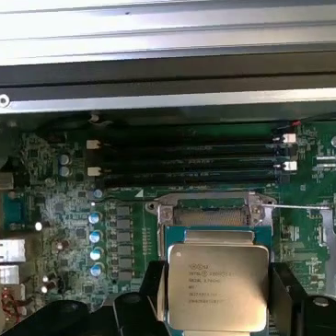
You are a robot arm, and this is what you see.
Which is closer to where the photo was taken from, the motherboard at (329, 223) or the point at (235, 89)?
the point at (235, 89)
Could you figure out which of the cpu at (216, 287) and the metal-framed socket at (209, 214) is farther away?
the metal-framed socket
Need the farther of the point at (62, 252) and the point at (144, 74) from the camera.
the point at (62, 252)
